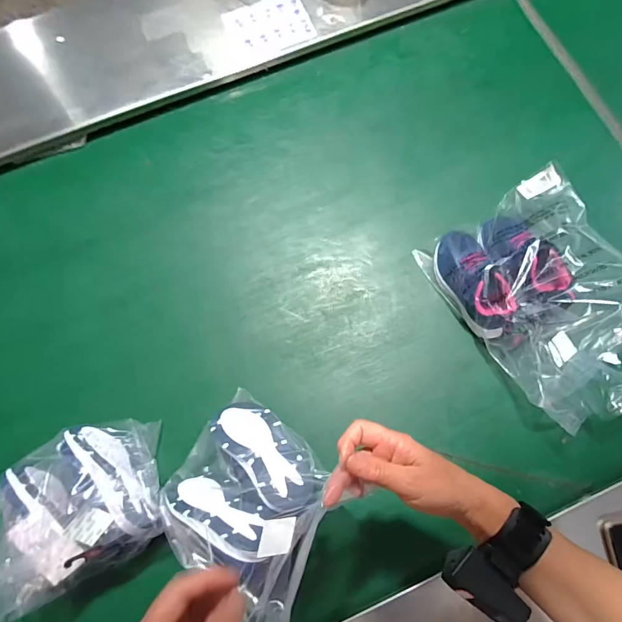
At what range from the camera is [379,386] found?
20.60 inches

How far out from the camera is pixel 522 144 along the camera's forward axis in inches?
25.49

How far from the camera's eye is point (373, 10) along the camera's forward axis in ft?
2.47

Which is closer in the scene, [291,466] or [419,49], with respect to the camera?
[291,466]

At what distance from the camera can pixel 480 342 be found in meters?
0.53

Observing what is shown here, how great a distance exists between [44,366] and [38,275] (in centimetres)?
12.8

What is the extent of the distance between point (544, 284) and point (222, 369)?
0.44 meters

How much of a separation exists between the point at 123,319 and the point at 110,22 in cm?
51.1

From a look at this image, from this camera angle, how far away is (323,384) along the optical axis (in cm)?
52.9

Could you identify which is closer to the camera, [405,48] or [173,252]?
[173,252]

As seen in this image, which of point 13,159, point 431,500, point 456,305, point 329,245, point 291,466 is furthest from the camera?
point 13,159

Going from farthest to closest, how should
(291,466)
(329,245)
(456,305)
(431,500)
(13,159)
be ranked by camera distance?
(13,159) > (329,245) > (456,305) > (291,466) > (431,500)

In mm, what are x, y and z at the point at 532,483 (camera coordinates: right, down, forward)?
(285, 223, 463)

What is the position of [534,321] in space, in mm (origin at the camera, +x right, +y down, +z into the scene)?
(273, 16, 465)

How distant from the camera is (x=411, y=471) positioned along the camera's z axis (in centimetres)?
31.0

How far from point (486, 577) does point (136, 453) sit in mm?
431

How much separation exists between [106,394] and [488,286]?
54.1 centimetres

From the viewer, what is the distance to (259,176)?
2.096 ft

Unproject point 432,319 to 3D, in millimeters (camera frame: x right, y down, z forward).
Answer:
(173, 17, 555)

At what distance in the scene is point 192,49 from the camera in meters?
0.74

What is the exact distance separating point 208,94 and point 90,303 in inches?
15.13

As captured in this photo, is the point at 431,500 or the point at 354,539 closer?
the point at 431,500

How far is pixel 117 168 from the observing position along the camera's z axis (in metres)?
0.69
